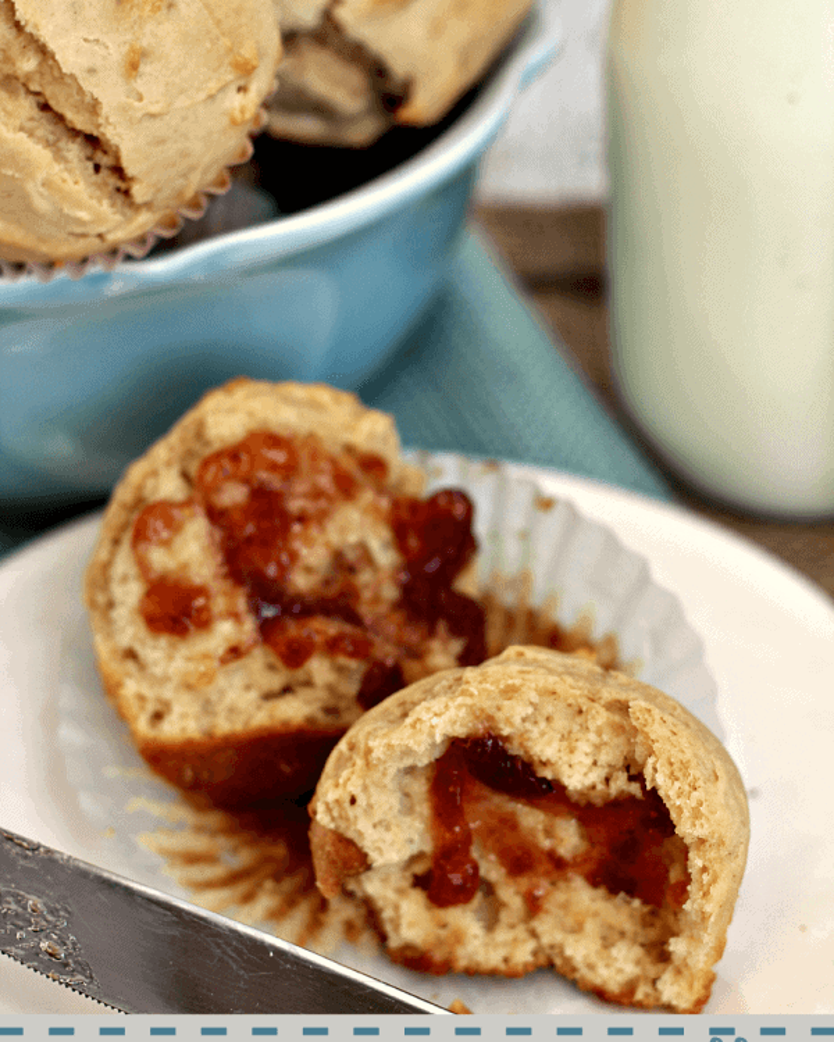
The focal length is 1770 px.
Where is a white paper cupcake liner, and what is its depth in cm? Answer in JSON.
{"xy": [249, 870], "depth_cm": 27.0}
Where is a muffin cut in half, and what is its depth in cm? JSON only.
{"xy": [540, 827], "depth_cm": 24.9}
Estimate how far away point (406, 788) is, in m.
0.248
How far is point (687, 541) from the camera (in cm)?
31.2
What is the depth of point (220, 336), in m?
0.305
